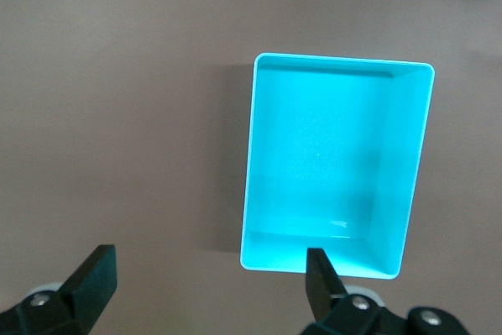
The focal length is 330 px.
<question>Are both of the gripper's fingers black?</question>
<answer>Yes, both of the gripper's fingers are black.</answer>
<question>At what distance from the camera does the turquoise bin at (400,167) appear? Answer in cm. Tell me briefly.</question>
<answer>The depth of the turquoise bin at (400,167) is 49.6 cm.</answer>
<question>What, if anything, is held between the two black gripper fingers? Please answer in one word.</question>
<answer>Nothing</answer>
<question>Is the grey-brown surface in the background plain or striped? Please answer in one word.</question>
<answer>Plain</answer>
